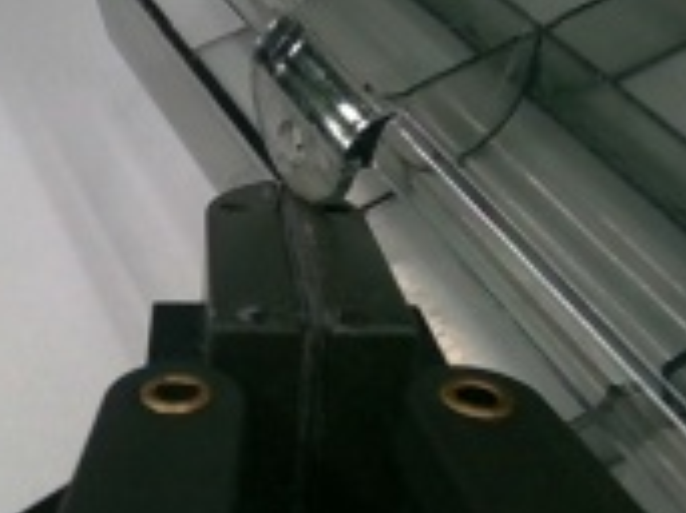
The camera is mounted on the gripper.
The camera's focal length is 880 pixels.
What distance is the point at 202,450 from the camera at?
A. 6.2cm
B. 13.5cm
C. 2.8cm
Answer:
A
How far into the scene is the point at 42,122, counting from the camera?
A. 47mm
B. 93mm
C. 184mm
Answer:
C
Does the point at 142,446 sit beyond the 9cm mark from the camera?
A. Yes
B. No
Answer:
B
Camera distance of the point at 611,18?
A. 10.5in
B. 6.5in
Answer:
B
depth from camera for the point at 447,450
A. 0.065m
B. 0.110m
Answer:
A
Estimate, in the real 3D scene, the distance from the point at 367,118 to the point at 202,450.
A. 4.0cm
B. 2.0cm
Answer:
A
